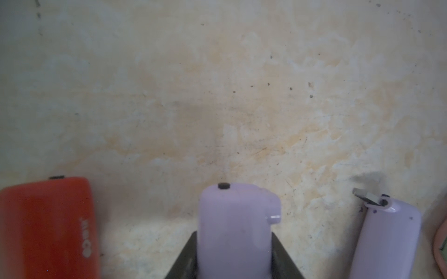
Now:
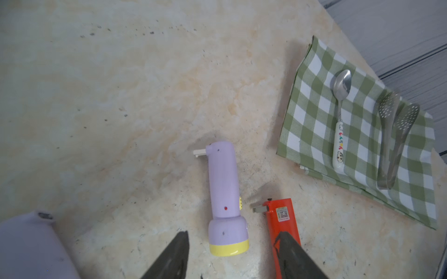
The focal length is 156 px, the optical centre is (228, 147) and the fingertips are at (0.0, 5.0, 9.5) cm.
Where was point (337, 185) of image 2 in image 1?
out of view
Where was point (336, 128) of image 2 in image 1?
out of view
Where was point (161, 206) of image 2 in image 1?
[298, 230]
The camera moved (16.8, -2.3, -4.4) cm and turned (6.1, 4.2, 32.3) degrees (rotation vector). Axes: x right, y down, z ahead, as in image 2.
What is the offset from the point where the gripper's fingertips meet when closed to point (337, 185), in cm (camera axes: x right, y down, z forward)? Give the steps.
Match in image 1: out of view, so can't triangulate
Depth by eye ~ 23.4 cm
Right of the camera ~ 16.3 cm
Down from the camera ~ 5.3 cm
From the fingertips = (right, down, depth) - fingertips = (16.3, 5.3, 23.4) - (0.0, 5.0, 9.5) = (16.3, 0.3, 13.9) cm
Would closing now pinch that exact spot? no
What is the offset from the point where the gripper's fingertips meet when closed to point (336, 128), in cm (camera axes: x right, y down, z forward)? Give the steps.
Match in image 1: out of view, so can't triangulate
Depth by eye ~ 26.0 cm
Right of the camera = (x - centre x) * depth / focal length = (336 - 228) * 26.0 / 156 = 18.0 cm
Down from the camera = (y - centre y) * depth / focal length = (128 - 147) * 26.0 / 156 = -3.2 cm
From the fingertips = (right, down, depth) - fingertips = (18.0, -3.2, 26.0) - (0.0, 5.0, 9.5) = (18.0, -8.2, 16.5) cm
Would closing now pinch that exact spot? no
